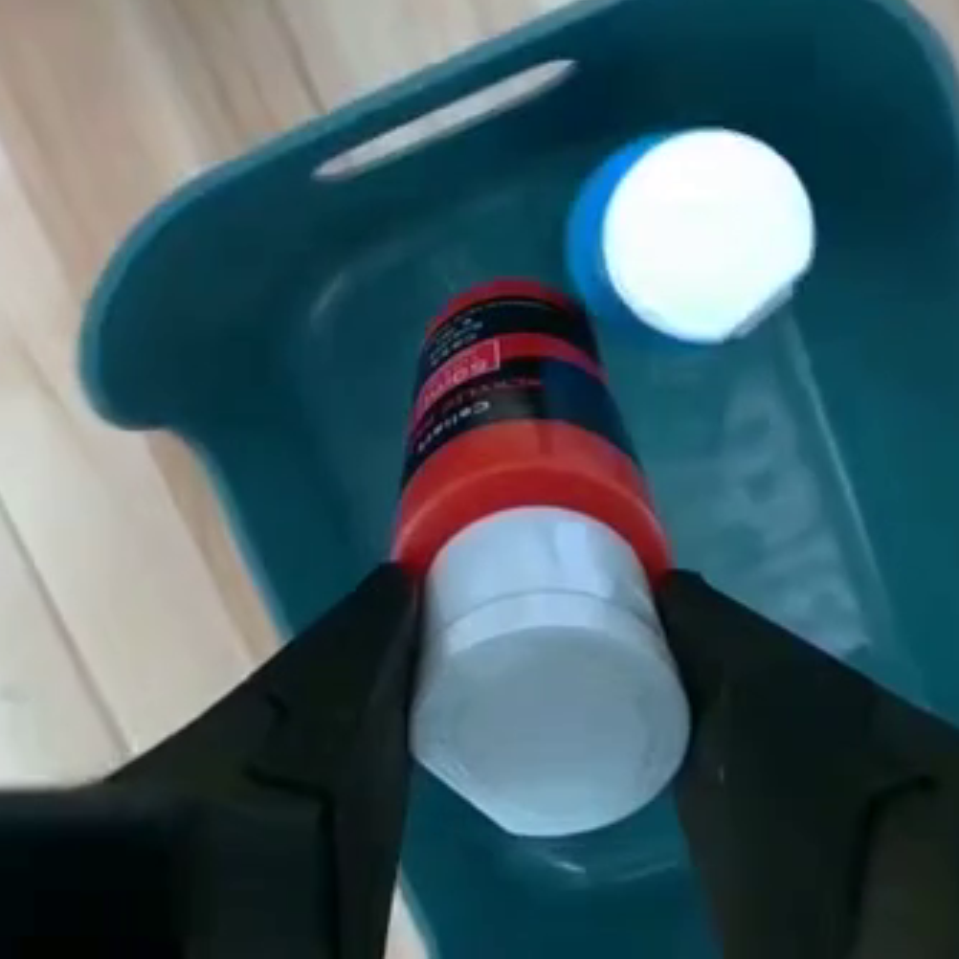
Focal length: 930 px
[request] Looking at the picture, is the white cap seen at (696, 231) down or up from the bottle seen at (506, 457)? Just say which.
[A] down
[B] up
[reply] B
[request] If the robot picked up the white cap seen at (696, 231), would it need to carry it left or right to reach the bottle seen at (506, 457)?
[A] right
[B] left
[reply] B
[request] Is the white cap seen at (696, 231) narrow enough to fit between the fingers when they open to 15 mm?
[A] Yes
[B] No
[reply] B
